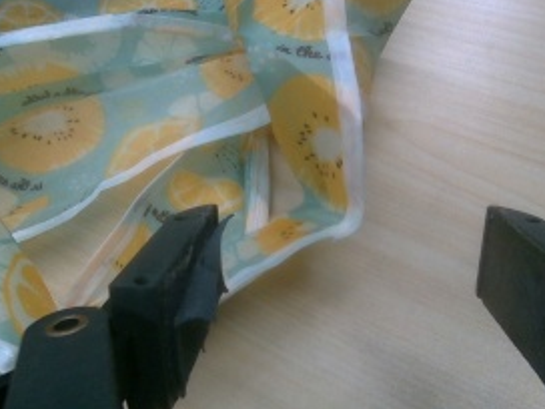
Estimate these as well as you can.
Input: please estimate depth for the point at column 237, row 145
No need to be exact.
Output: 8 inches
Input: How far into the scene is the point at column 361, row 401, counting from the camera? No need to be exact.
Output: 5 inches
Input: What's the camera's distance to the point at column 3, row 177? No need to be exact.
Output: 8 inches
Input: Who is nearer to the camera, the point at column 17, row 23 or the point at column 307, row 315?
Output: the point at column 307, row 315
Input: How much distance lies between the point at column 17, row 23 and the point at column 361, row 401, point to point? No need to be exact.
Output: 10 inches
